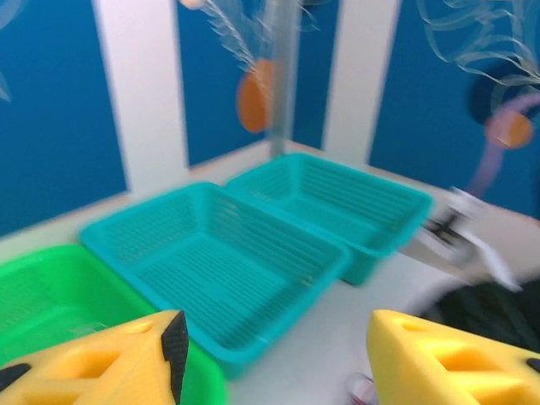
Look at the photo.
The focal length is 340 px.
Is the spot at (454, 178) or is the spot at (324, 214) the farther one from the camera?
The spot at (324, 214).
Distance of the spot at (468, 47) relative to the spot at (324, 214) (inches)?
16.4 inches.
Depth estimate for the spot at (473, 155), please. Answer in inches.
23.3 inches.
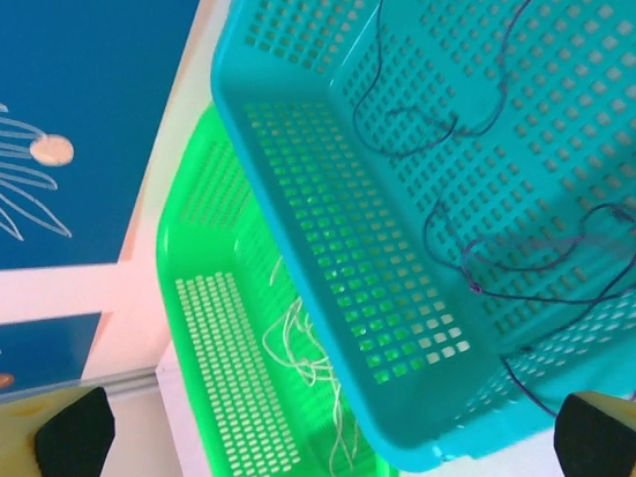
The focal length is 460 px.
Is the spot at (313, 114) or is the spot at (189, 292) the farther one from the camera?
The spot at (189, 292).
Distance of the spot at (189, 292) relative to the spot at (562, 247) (inches)?
16.0 inches.
Depth estimate for the spot at (628, 150), please. Answer in inches.
9.3 inches.
